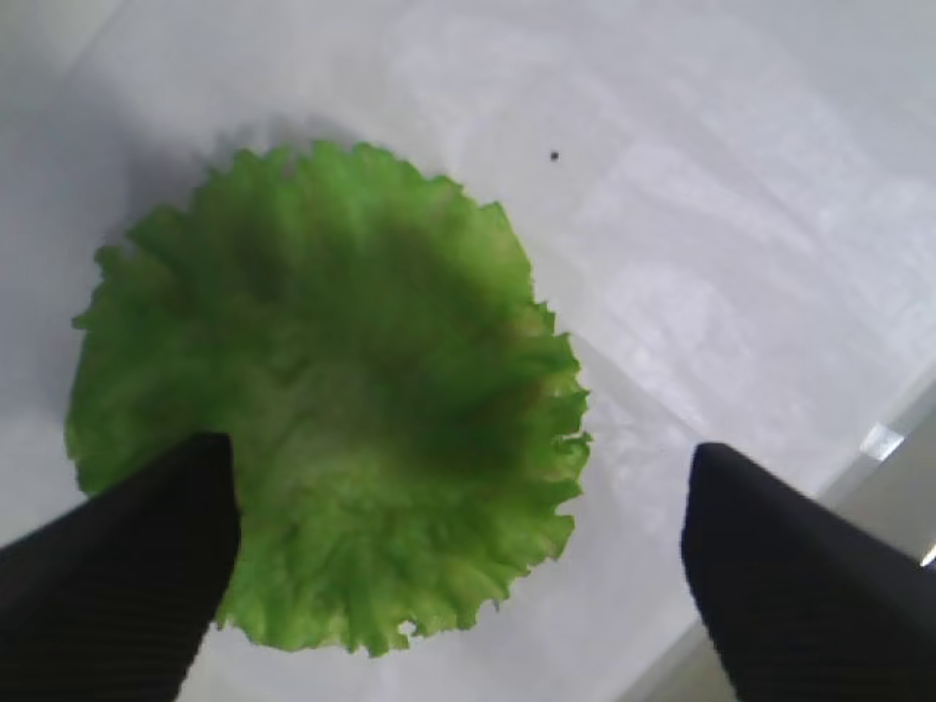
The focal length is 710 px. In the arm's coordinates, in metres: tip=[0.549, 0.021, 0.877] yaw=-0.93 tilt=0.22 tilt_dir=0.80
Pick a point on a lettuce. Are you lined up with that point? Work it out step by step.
Lettuce: at (332, 313)
Spot straight below the gripper: (474, 415)
Gap right in the image ≈ -0.031 m
Gap up in the image ≈ 0.022 m
Image right, in the arm's axes = (cos(yaw), sin(yaw)) = (cos(-0.93), sin(-0.93)) = (0.598, -0.802)
Image up, in the arm's axes = (-sin(yaw), cos(yaw)) = (0.802, 0.598)
Move = gap right × image right + gap up × image up = -0.031 × (0.598, -0.802) + 0.022 × (0.802, 0.598) = (-0.001, 0.038) m
Target = tip + move = (0.549, 0.021) + (-0.001, 0.038) = (0.548, 0.059) m
Distance to move = √((-0.001)² + 0.038²) = 0.038 m
Lined up (within 0.02 m)? 0.038 ≥ 0.02, so no
